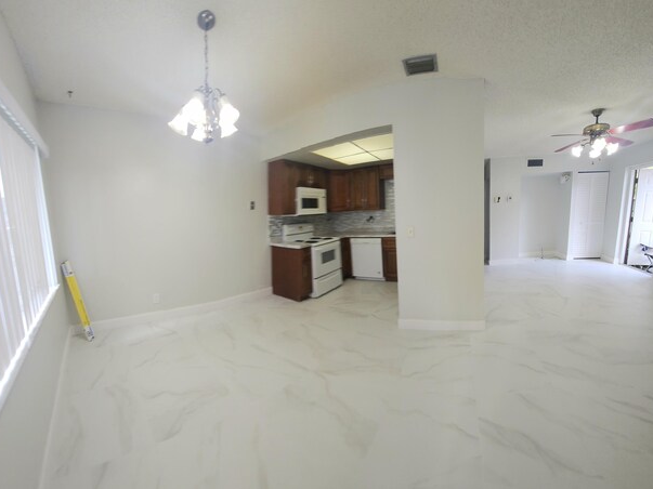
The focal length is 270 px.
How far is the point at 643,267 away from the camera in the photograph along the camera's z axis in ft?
17.2

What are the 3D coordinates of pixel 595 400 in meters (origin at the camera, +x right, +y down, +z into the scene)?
(1.73, 1.01, 1.80)

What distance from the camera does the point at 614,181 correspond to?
559 centimetres

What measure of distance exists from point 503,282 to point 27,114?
600 centimetres

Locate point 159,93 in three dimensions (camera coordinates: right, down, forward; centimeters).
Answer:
(-160, -144, 255)

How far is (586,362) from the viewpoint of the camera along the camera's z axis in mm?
2218

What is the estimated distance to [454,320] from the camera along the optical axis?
2.78 metres

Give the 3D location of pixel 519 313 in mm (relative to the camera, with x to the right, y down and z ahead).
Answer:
(2242, 803, 3232)

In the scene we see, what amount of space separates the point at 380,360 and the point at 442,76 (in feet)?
8.49

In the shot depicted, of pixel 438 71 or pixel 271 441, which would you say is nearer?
pixel 271 441

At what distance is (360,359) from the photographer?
2.33 metres

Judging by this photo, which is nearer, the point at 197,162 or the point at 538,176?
the point at 197,162

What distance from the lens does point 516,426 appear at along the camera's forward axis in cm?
160

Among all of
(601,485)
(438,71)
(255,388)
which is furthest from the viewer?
(438,71)

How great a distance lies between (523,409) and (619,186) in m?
6.16

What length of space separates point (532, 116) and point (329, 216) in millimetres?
3592

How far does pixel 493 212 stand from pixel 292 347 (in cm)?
538

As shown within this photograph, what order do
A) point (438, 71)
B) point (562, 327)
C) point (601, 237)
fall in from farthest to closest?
point (601, 237), point (562, 327), point (438, 71)

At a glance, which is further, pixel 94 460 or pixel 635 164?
pixel 635 164

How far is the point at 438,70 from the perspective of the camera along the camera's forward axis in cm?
238

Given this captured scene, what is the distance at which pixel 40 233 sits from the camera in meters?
2.26

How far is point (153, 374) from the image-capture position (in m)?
2.15

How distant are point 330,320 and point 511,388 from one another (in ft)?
5.81
